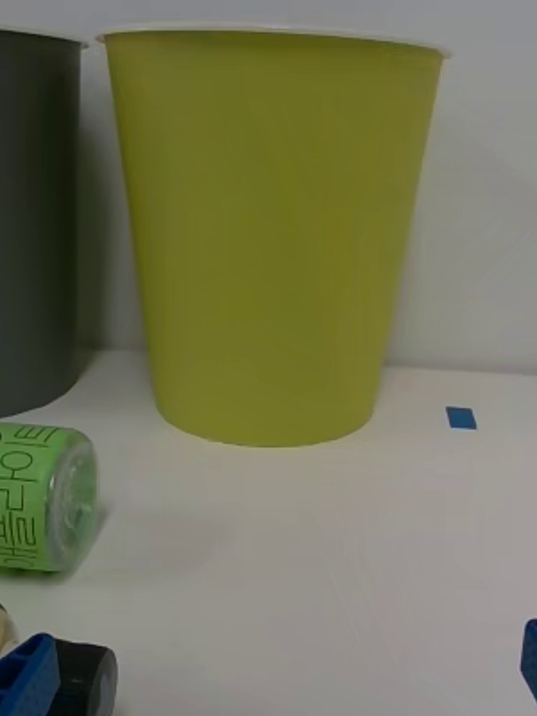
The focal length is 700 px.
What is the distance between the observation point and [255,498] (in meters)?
0.382

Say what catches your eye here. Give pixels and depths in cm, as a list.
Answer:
- light green bin (272,230): 38.9 cm

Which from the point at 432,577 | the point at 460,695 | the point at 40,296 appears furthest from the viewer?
the point at 40,296

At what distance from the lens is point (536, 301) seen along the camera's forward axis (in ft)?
1.883

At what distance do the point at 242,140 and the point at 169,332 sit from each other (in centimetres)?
12.6

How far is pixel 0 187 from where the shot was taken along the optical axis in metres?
0.426

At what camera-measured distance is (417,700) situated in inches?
9.65

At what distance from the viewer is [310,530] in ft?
1.162

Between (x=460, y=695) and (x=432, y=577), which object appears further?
(x=432, y=577)

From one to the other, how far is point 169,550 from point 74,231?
0.267 meters

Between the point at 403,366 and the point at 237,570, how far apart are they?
0.324 m

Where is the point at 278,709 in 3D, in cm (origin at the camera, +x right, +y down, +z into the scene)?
(0.3, 12.7, 24.0)

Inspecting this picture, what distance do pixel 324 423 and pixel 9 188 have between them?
236 millimetres

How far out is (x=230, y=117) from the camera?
1.197 ft

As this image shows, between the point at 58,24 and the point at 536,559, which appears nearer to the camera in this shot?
the point at 536,559

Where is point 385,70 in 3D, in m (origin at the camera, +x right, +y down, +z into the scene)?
(0.059, -0.142, 0.367)

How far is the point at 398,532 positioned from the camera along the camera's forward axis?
0.355 metres

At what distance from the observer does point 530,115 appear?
1.728 ft
